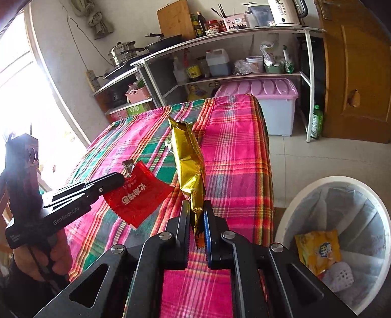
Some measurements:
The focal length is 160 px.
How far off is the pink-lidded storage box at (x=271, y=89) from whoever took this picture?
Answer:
The pink-lidded storage box at (x=271, y=89) appears at a camera distance of 81.3 centimetres.
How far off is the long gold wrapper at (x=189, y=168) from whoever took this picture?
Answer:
The long gold wrapper at (x=189, y=168) appears at a camera distance of 12.6 centimetres.
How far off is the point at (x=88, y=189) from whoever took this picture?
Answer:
The point at (x=88, y=189) appears at a camera distance of 13.8 centimetres.
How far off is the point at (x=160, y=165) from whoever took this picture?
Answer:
The point at (x=160, y=165) appears at a camera distance of 28.1 centimetres.
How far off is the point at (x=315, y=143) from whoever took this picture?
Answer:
The point at (x=315, y=143) appears at a camera distance of 80.6 centimetres.
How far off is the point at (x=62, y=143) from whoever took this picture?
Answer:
The point at (x=62, y=143) appears at a camera distance of 177.2 centimetres.
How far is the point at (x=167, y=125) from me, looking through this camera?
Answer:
By my estimate, the point at (x=167, y=125) is 39.2 centimetres from the camera.
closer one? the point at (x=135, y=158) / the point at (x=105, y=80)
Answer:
In this photo, of the point at (x=135, y=158) and the point at (x=105, y=80), the one closer to the camera is the point at (x=135, y=158).
